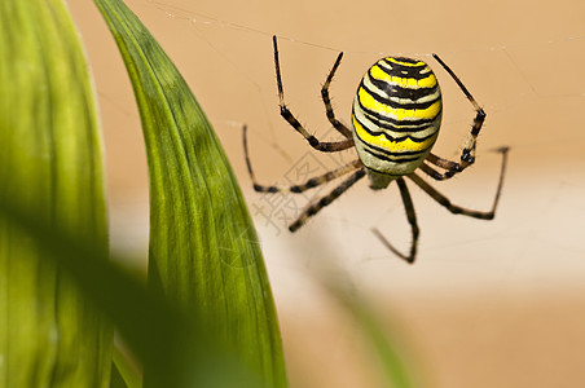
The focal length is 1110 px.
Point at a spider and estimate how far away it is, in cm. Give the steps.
Position in the image: (386, 140)
Opposite edges: (243, 137), (507, 148)
Size in pixels = √((507 - 243)² + (148 - 137)²) = 264 px
Actual size ≈ 3.3 cm
Distance = focal length · actual size / size in pixels = 1110 · 3.3 / 264 = 13.9 cm
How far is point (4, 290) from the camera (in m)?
0.088
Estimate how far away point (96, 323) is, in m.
0.091
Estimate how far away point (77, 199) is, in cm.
8.9
